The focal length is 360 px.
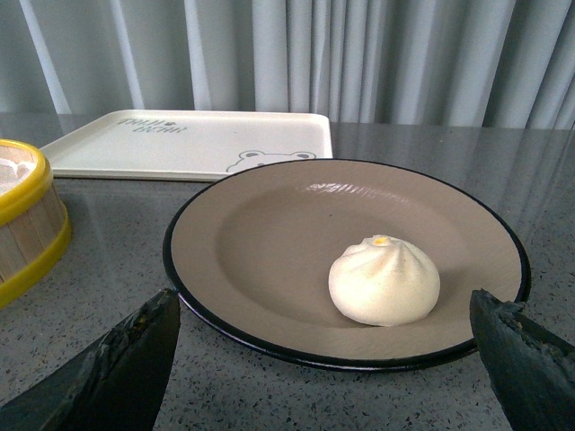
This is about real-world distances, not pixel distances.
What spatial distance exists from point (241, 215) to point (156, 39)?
492mm

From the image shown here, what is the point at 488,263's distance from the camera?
0.21 m

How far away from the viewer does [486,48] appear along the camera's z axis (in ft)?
1.83

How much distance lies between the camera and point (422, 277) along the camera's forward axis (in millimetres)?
179

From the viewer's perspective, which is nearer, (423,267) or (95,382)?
(95,382)

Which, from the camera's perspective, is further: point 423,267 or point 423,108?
point 423,108

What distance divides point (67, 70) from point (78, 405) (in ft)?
2.42

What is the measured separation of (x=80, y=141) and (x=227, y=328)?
48.5cm

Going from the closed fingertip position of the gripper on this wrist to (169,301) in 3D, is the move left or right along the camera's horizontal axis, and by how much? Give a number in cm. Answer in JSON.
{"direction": "left", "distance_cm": 3.9}

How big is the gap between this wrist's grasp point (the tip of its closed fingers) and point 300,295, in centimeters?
12.8

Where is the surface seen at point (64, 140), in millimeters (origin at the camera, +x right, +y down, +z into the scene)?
(-313, -111, 496)

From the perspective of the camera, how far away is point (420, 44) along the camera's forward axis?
566 mm

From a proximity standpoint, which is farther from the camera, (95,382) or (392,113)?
(392,113)

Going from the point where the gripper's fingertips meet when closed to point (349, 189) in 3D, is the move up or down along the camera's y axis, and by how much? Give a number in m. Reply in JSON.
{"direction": "up", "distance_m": 0.050}

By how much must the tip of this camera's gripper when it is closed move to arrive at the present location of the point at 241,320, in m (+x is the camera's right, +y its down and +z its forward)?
(-0.030, 0.025, 0.069)

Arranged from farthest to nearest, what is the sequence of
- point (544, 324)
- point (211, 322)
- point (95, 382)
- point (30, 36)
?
point (30, 36)
point (544, 324)
point (211, 322)
point (95, 382)

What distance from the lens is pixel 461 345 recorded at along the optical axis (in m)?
0.15

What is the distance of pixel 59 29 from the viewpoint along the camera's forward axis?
602 mm

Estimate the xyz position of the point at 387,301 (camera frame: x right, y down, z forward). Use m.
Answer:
(0.048, 0.039, 0.172)

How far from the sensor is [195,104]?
2.112 feet

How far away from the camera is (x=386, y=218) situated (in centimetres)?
29.3

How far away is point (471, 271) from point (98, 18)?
2.343ft

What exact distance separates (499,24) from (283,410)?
0.62 meters

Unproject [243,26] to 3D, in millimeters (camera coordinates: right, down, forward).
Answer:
(-75, -321, 589)

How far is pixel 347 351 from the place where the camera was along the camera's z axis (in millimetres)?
155

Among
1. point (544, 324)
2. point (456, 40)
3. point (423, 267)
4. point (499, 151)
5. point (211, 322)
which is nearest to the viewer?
point (211, 322)

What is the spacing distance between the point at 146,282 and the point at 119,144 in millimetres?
339
